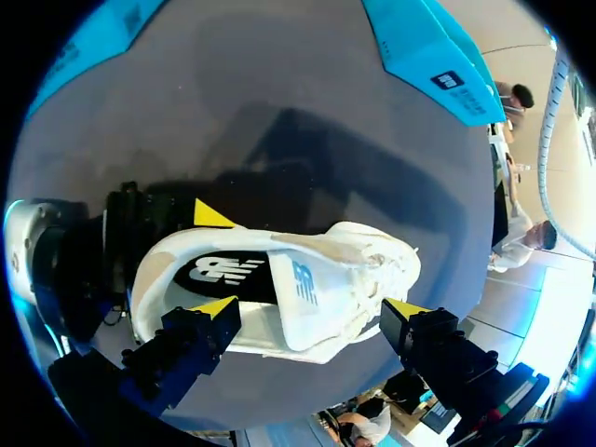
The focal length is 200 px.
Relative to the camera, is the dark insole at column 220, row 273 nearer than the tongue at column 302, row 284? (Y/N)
N
